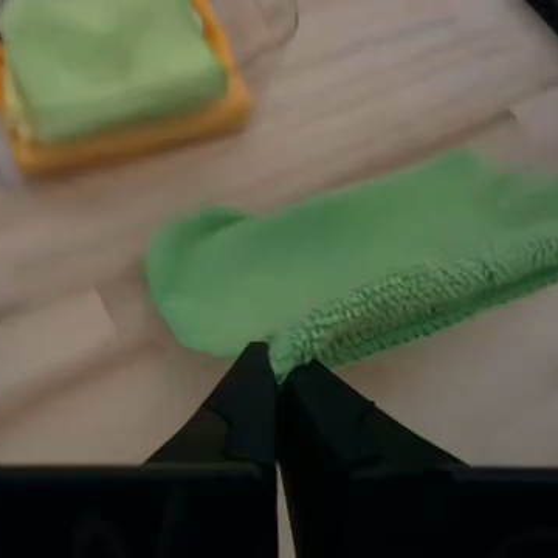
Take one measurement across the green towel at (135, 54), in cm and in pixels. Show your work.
True size ~ 15.5 cm
Edges: (10, 74), (207, 43)
Size in pixels = sqrt((207 - 10)**2 + (74 - 43)**2) = 199 px
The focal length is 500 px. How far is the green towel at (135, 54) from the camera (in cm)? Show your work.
Depth = focal length * true size / size in pixels = 500 * 15.5 / 199 = 38.9 cm
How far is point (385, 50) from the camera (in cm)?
47.3
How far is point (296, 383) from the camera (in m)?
0.084
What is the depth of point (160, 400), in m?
0.348
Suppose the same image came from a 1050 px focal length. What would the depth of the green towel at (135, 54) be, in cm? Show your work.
Depth = focal length * true size / size in pixels = 1050 * 15.5 / 199 = 81.8 cm
